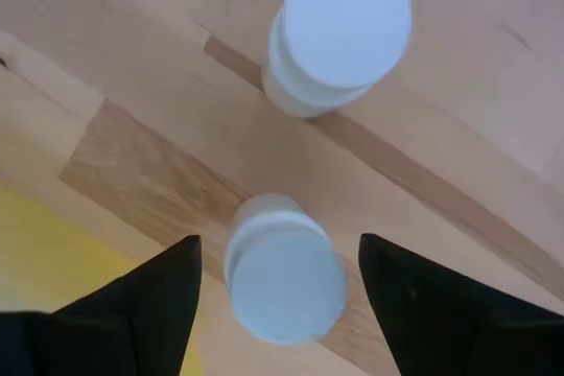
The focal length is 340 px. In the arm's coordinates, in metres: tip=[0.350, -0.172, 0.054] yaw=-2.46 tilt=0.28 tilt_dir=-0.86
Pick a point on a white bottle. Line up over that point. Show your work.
White bottle: at (337, 38)
Spot straight below the gripper: (284, 250)
Error right in the picture ≈ 0.013 m
Error up in the picture ≈ 0.062 m
Picture right, in the arm's axes = (cos(yaw), sin(yaw)) = (cos(-2.46), sin(-2.46)) = (-0.777, -0.630)
Picture up, in the arm's axes = (-sin(yaw), cos(yaw)) = (0.630, -0.777)
Move = error right × picture right + error up × picture up = 0.013 × (-0.777, -0.630) + 0.062 × (0.630, -0.777) = (0.029, -0.056) m
Target = tip + move = (0.350, -0.172) + (0.029, -0.056) = (0.379, -0.228) m
Length of the move = √(0.029² + (-0.056)²) = 0.063 m
Lined up before moving (within 0.02 m)? 0.063 ≥ 0.02, so no
